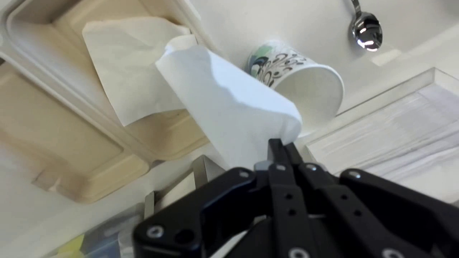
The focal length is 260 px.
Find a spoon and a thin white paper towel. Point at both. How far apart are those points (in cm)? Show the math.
Spoon: pixel (367, 30), depth ≈ 33.8 cm
Thin white paper towel: pixel (126, 41), depth ≈ 29.6 cm
Difference in the image plane ≈ 29.3 cm
Depth difference = 33.8 - 29.6 = 4.2 cm
Straight-line distance = √(difference in the image plane² + depth difference²) = √(29.3² + 4.2²) = 29.6 cm
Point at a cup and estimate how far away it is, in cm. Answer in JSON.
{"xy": [305, 81], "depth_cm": 26.7}
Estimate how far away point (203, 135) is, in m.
0.36
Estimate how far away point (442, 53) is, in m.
0.41
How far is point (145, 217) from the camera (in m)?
0.44
